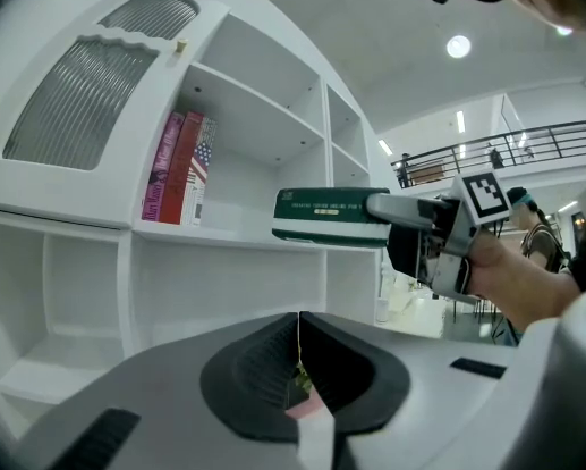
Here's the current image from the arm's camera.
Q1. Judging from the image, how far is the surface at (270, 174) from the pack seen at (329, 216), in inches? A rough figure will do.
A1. The distance is about 18 inches.

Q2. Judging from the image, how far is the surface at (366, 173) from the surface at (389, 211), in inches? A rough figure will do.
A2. The distance is about 22 inches.

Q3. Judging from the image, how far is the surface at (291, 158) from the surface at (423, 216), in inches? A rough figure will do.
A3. The distance is about 20 inches.

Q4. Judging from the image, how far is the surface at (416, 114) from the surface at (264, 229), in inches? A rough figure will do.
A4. The distance is about 216 inches.

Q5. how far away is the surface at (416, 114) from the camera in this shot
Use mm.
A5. The depth is 3402 millimeters.

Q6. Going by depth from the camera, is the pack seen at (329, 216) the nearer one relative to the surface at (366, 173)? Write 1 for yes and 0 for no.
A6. 1

